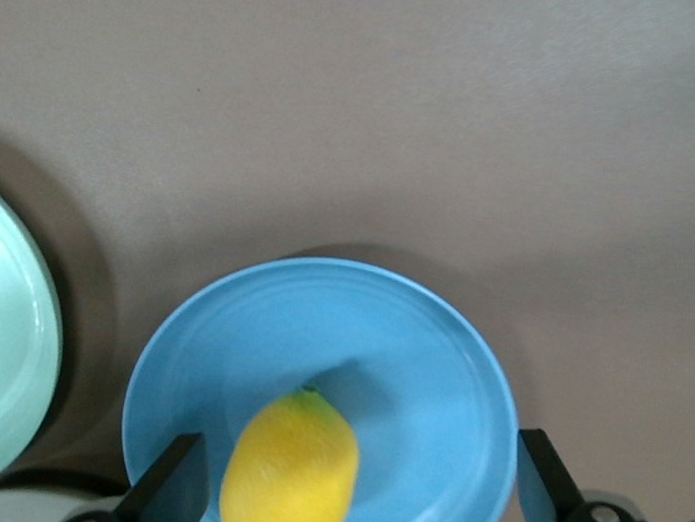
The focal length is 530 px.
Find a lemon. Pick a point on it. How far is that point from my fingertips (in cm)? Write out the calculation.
Where the fingertips would meet: pixel (363, 438), depth ≈ 16.4 cm
Lemon: pixel (293, 462), depth ≈ 22.9 cm
Ahead = object depth − fingertip depth = 22.9 − 16.4 = 6.5 cm
Right of the fingertips ≈ -3.5 cm
Down from the fingertips ≈ 3.5 cm
Distance = √(ahead² + right² + down²) = √(6.5² + (-3.5)² + 3.5²) = 8.2 cm
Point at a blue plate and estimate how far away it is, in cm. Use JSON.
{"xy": [417, 383], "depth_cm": 27.9}
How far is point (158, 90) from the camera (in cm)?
25.7
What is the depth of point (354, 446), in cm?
25.9
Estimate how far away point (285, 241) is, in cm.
27.2
